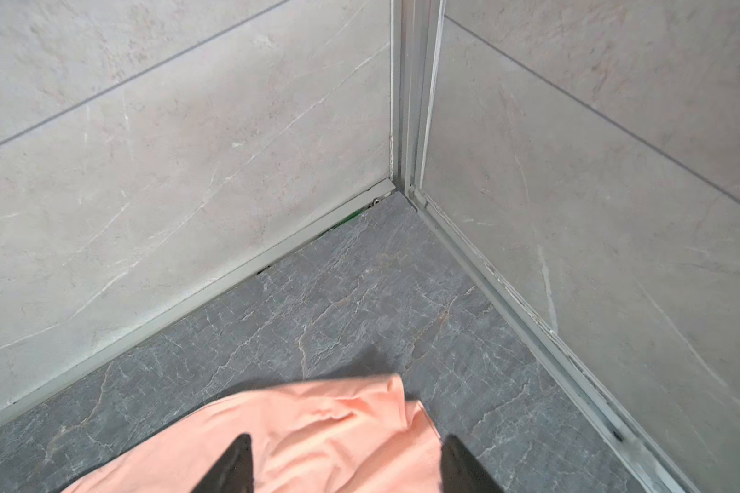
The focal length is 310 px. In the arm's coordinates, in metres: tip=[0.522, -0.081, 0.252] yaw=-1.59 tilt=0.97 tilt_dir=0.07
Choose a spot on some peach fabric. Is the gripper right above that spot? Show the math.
Peach fabric: at (347, 444)
Where the gripper would land: (376, 449)
Error right in the picture ≈ -0.029 m
Error up in the picture ≈ 0.004 m
Picture right, in the arm's axes = (cos(yaw), sin(yaw)) = (cos(-1.59), sin(-1.59)) = (-0.019, -1.000)
Picture up, in the arm's axes = (-sin(yaw), cos(yaw)) = (1.000, -0.019)
Move = error right × picture right + error up × picture up = -0.029 × (-0.019, -1.000) + 0.004 × (1.000, -0.019) = (0.005, 0.029) m
Target = tip + move = (0.522, -0.081) + (0.005, 0.029) = (0.527, -0.052) m
Distance to move = √(0.005² + 0.029²) = 0.029 m
Lined up (within 0.02 m)? 0.029 ≥ 0.02, so no
